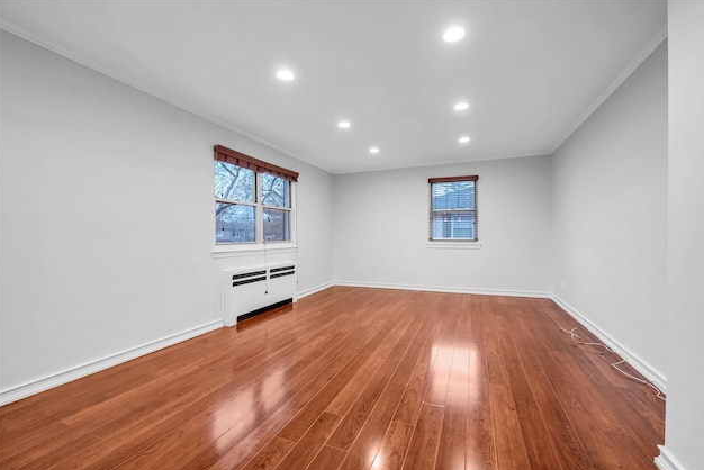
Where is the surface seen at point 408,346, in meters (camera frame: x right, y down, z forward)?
(0.57, 1.13, 2.82)

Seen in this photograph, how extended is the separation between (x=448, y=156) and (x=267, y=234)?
3.43 m

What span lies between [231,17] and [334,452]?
2.63 metres

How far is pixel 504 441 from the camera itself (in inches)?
59.3

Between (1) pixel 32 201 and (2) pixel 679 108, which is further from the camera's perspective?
(1) pixel 32 201

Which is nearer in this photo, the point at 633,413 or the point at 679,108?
the point at 679,108

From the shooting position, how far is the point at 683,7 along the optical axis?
126cm

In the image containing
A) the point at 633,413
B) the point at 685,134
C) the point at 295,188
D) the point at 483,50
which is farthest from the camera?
the point at 295,188

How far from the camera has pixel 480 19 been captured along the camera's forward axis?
1.82 m

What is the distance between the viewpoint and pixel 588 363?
7.91ft

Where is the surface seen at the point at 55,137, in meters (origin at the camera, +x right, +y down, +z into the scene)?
(-2.24, -0.73, 2.15)

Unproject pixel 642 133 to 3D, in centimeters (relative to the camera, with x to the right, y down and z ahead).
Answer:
(235, -82, 227)

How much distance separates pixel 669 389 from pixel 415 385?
135cm

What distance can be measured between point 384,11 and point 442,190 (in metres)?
4.14

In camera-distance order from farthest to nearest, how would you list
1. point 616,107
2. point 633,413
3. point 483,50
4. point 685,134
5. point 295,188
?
point 295,188 → point 616,107 → point 483,50 → point 633,413 → point 685,134

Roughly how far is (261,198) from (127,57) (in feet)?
7.24

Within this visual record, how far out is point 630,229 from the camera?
2430mm

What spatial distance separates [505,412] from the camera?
69.3 inches

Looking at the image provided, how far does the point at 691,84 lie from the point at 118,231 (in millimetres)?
3801

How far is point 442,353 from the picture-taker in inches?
105

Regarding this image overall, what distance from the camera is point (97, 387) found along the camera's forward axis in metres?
2.11

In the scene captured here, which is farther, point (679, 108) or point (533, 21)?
point (533, 21)

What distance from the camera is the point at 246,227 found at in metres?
4.04
